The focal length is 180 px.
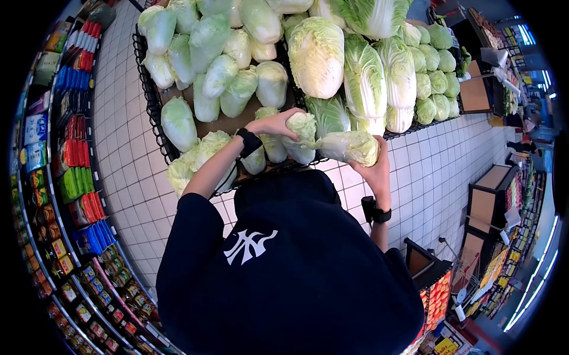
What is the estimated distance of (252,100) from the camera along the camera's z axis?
23.08 inches

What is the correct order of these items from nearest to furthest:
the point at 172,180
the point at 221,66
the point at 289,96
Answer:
1. the point at 221,66
2. the point at 172,180
3. the point at 289,96

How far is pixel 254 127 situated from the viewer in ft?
1.437

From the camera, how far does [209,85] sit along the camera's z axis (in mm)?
420

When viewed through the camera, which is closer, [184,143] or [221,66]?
[221,66]

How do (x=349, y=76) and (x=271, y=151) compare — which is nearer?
(x=349, y=76)

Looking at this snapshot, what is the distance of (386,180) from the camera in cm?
38.9

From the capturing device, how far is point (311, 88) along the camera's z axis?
47.4 cm

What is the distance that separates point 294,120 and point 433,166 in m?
2.105

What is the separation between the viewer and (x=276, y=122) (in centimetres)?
47.0

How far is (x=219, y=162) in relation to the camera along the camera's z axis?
0.388 metres

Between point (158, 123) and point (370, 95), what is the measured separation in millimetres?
706

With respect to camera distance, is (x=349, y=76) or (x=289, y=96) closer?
(x=349, y=76)

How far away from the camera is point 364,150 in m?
0.393

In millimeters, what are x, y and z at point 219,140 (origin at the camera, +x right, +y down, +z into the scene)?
(-223, -111, 554)

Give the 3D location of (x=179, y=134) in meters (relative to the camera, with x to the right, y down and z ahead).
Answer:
(-0.358, -0.134, 0.511)

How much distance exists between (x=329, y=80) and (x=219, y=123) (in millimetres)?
414

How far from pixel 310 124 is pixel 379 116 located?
0.750 feet

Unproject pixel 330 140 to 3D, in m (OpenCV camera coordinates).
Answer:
(0.108, -0.091, 0.461)

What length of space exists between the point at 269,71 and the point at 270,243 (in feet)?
1.594

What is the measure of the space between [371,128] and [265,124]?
39.2cm

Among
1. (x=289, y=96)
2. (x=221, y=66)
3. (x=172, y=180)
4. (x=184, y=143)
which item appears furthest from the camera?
(x=289, y=96)

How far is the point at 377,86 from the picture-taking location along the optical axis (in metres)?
0.424
